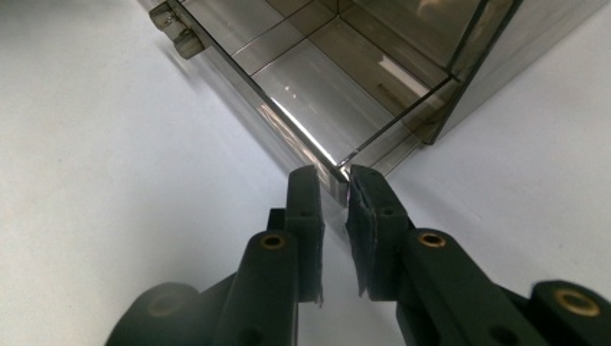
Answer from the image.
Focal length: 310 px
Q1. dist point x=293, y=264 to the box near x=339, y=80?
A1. ~10.9 cm

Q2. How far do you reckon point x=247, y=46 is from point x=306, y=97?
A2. ~4.5 cm

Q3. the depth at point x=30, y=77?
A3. ~16.8 cm

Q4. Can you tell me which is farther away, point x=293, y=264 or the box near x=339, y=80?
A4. the box near x=339, y=80

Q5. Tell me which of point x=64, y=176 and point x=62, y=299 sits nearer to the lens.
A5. point x=62, y=299

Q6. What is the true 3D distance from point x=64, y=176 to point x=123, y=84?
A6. ~5.3 cm

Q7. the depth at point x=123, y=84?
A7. ~16.0 cm

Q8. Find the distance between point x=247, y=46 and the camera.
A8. ~16.2 cm

